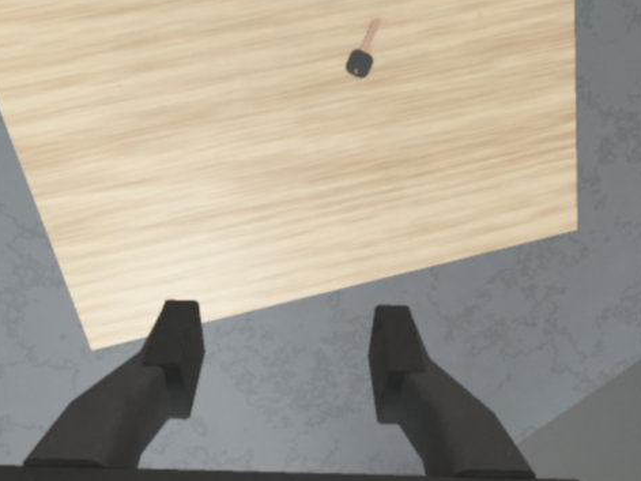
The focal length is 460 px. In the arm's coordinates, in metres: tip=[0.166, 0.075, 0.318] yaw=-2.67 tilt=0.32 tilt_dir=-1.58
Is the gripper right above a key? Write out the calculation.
Key: pixel (362, 53)
Spot straight below the gripper: (249, 164)
Offset right in the picture ≈ 0.091 m
Offset up in the picture ≈ 0.091 m
Picture right, in the arm's axes = (cos(yaw), sin(yaw)) = (cos(-2.67), sin(-2.67)) = (-0.891, -0.454)
Picture up, in the arm's axes = (-sin(yaw), cos(yaw)) = (0.454, -0.891)
Move = offset right × picture right + offset up × picture up = 0.091 × (-0.891, -0.454) + 0.091 × (0.454, -0.891) = (-0.040, -0.122) m
Goal = tip + move = (0.166, 0.075) + (-0.040, -0.122) = (0.126, -0.047) m
Distance to move = √((-0.040)² + (-0.122)²) = 0.128 m
Lined up (within 0.02 m)? 0.128 ≥ 0.02, so no
